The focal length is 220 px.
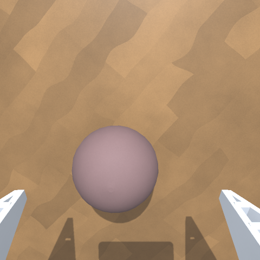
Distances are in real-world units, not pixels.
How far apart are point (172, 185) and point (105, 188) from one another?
0.09 meters

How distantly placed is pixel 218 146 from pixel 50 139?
0.15 metres

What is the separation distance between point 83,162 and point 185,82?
10.7cm

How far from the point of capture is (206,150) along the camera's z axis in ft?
0.67

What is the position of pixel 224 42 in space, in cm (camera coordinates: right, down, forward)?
(7.6, -7.1, 18.1)

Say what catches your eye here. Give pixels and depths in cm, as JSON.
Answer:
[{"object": "ball", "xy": [115, 169], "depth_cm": 14.4}]

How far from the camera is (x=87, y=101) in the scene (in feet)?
0.65

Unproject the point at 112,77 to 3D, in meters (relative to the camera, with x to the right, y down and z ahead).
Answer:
(-0.015, -0.045, 0.191)

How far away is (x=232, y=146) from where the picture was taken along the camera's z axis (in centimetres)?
20.4

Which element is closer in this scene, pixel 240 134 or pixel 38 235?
pixel 240 134

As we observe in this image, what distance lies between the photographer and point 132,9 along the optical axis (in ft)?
0.58

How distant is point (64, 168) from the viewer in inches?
8.46

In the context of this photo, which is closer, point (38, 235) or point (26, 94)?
point (26, 94)

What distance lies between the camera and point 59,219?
23.0 cm

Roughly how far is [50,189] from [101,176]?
0.10m

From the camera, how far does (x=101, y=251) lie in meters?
0.24

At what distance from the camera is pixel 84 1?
17.6 cm
